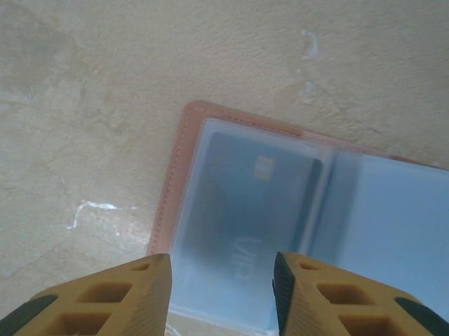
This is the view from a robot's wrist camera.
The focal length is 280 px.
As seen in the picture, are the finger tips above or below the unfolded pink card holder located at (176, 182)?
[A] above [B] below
B
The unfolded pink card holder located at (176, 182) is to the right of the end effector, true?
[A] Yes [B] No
B
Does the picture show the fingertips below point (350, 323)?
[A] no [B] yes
A
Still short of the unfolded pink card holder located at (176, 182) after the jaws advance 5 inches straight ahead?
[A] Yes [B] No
B
